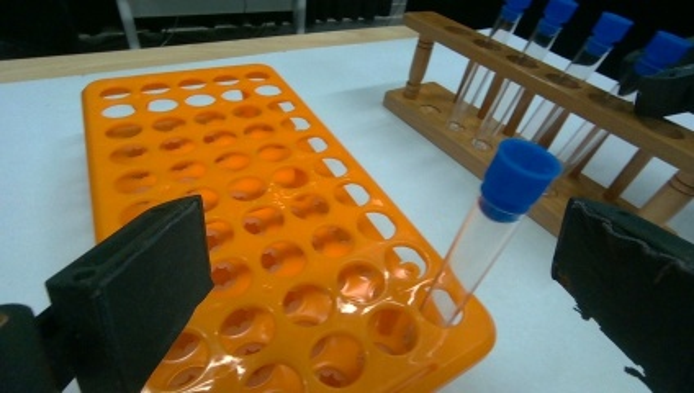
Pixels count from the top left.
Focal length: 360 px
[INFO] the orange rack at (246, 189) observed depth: 0.17 m
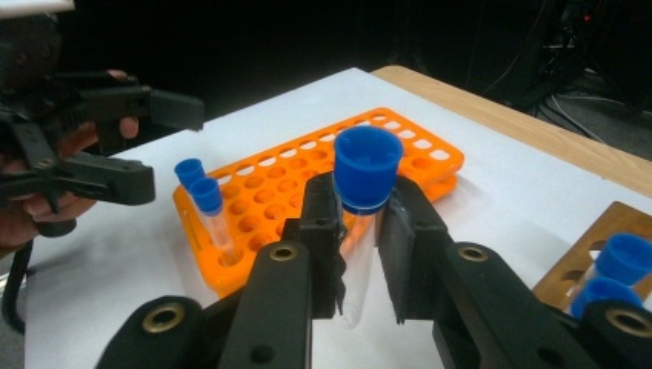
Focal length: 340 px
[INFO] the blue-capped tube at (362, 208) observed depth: 0.08 m
